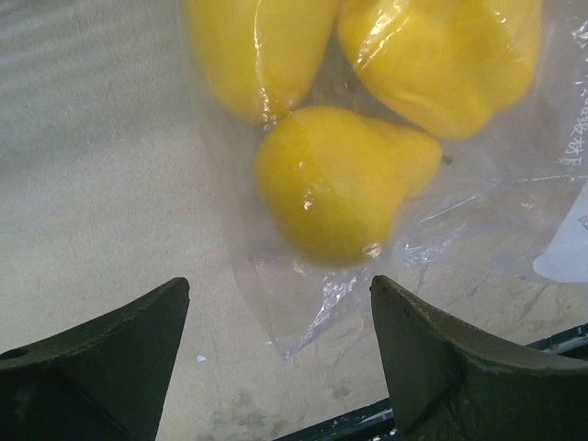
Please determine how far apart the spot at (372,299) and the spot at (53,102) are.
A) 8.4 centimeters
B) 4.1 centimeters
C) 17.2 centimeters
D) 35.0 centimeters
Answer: C
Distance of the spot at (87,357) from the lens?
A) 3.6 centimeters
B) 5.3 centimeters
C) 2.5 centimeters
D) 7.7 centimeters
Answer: D
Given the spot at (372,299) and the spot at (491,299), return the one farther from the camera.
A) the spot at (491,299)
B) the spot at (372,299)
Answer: A
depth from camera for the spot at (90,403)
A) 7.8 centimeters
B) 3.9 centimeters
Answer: A
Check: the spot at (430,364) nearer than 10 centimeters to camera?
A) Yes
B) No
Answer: A
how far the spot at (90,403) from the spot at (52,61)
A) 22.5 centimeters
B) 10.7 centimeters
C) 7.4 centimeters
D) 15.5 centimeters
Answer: D
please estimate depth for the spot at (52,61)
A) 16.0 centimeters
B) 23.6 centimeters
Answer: A
